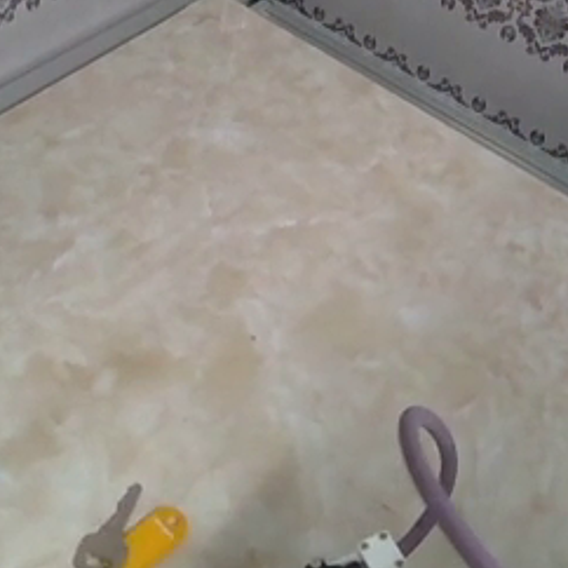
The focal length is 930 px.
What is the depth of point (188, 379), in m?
0.545
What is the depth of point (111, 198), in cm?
63.7
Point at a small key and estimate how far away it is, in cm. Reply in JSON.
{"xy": [102, 552], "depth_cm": 46.4}
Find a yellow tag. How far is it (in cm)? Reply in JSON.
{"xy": [158, 533], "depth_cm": 46.8}
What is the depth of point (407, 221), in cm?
66.7
